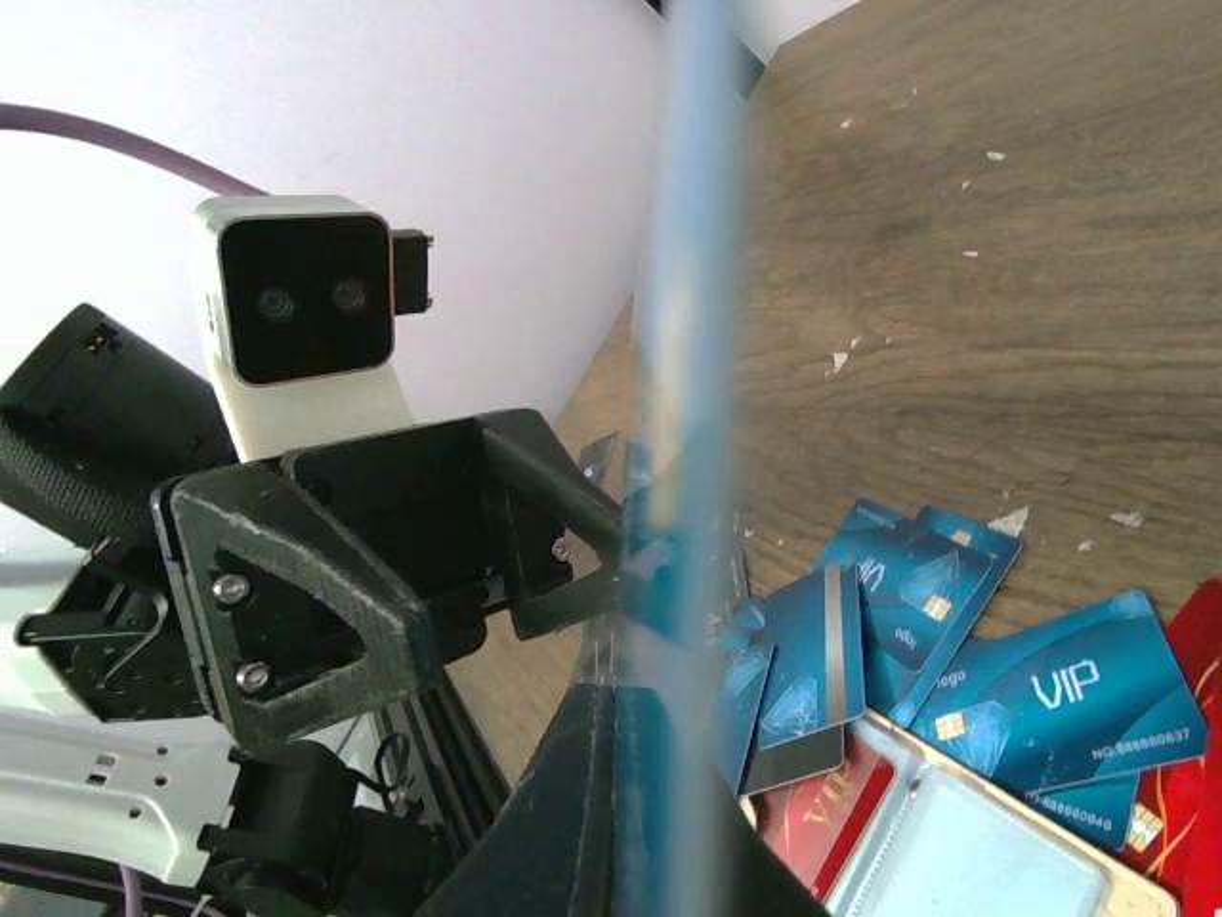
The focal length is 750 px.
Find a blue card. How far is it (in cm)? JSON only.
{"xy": [1072, 702], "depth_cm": 24.0}
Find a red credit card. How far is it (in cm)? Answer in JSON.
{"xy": [816, 816], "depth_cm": 28.6}
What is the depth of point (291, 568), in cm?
14.5
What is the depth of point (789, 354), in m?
0.474
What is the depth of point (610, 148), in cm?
78.6
